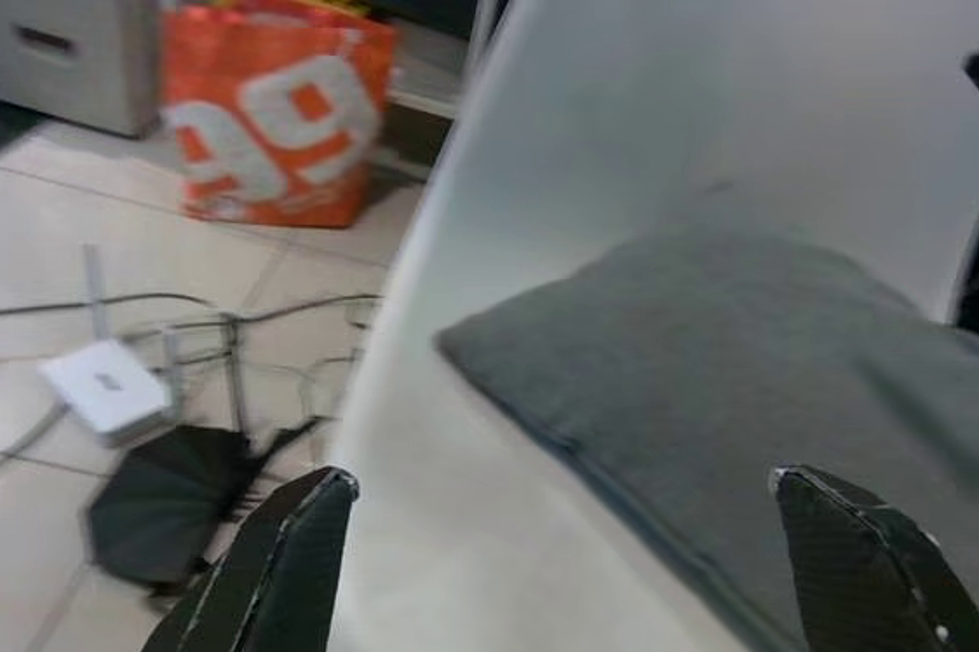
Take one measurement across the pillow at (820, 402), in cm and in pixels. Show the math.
True size ≈ 22.6 cm
Opposite edges: (709, 596), (886, 287)
Size in the image = √((886 - 709)² + (596 - 287)²) = 356 px
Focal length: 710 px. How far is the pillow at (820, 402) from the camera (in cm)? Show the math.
Depth = focal length × true size / size in the image = 710 × 22.6 / 356 = 45.1 cm
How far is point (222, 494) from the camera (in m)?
0.811
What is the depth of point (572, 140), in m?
0.507
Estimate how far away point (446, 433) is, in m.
0.455
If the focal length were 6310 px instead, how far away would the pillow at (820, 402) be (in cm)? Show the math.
Depth = focal length × true size / size in the image = 6310 × 22.6 / 356 = 400.6 cm
